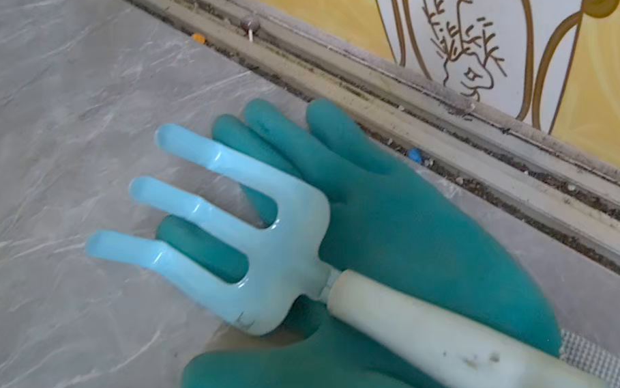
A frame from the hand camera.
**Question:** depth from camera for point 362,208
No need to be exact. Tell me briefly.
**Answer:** 208mm from the camera.

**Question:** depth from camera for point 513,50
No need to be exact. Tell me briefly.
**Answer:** 240mm from the camera.

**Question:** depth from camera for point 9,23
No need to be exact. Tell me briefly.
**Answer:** 422mm from the camera.

